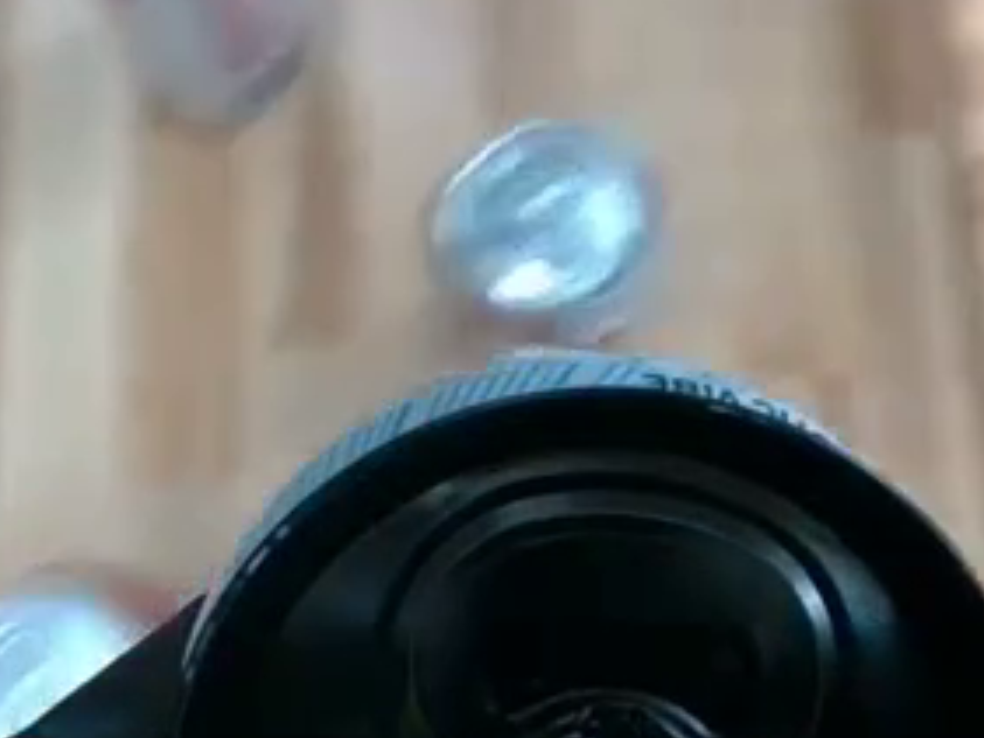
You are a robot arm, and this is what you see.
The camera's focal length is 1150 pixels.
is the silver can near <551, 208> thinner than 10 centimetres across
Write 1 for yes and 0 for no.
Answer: 1
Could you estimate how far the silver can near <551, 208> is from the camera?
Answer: Approx. 29.9 centimetres
